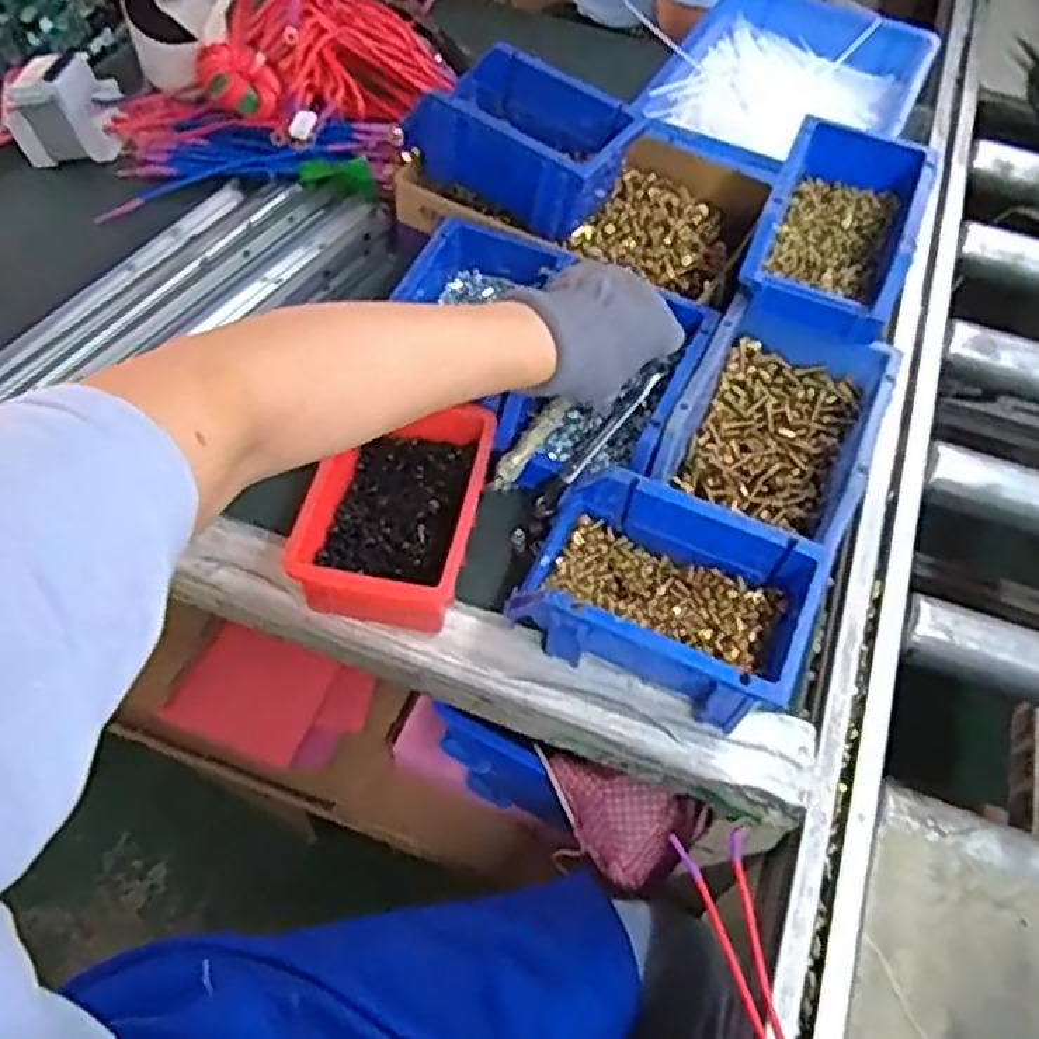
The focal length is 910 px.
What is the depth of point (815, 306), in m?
0.607
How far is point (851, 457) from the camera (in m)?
0.565
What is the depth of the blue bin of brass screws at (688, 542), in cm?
53.3
